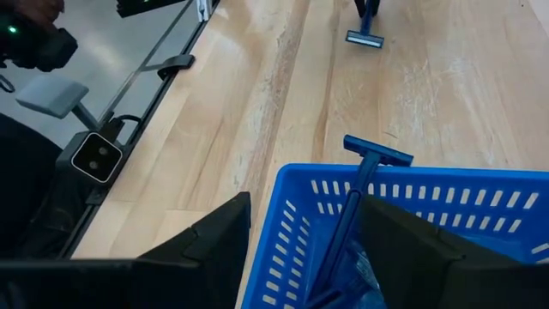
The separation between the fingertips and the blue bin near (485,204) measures 11.1 centimetres.
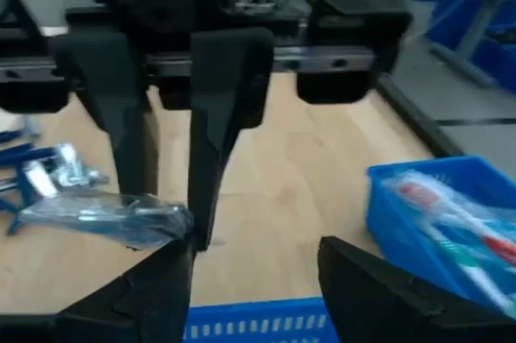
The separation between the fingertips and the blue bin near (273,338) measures 12.5 centimetres.
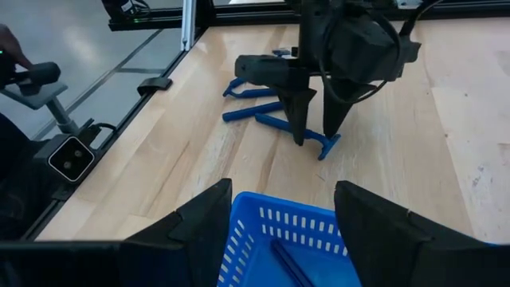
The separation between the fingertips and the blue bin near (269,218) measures 11.6 centimetres.
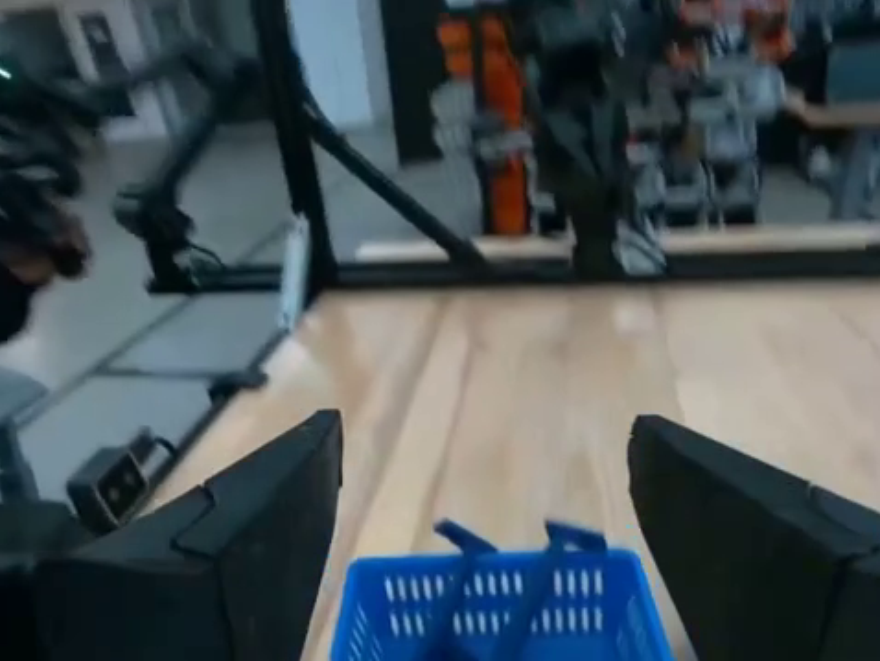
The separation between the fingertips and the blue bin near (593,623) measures 26.8 centimetres.
